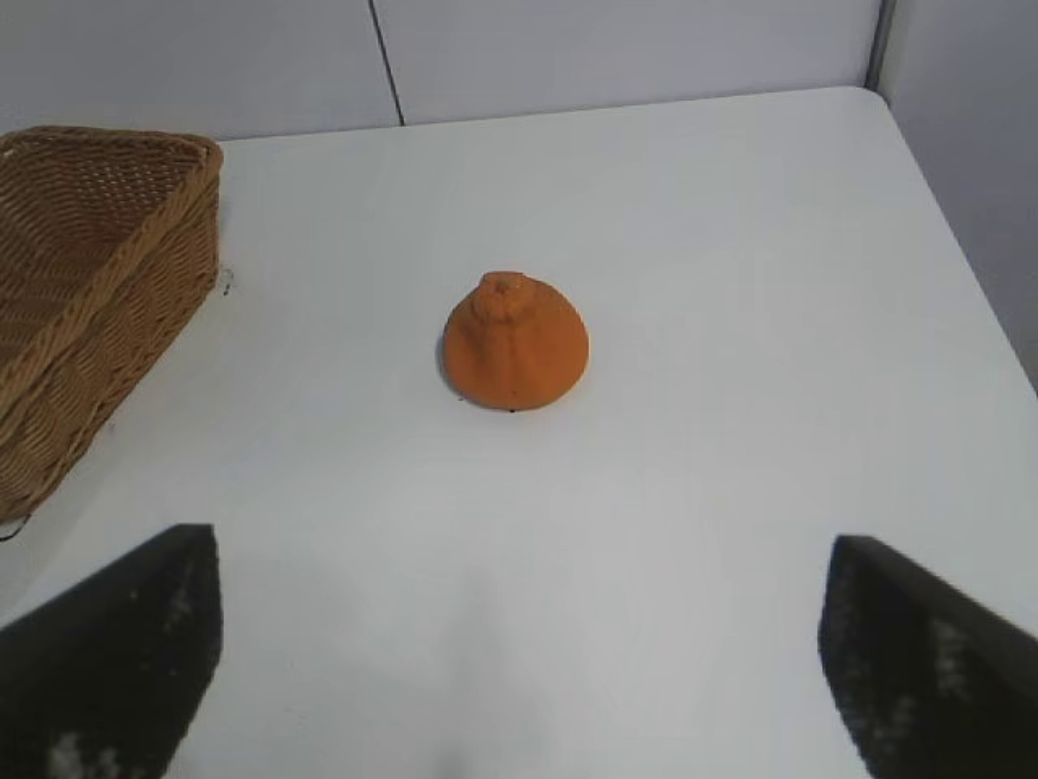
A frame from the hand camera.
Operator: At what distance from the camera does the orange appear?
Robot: Roughly 49.9 cm
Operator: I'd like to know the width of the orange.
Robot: Roughly 9.4 cm
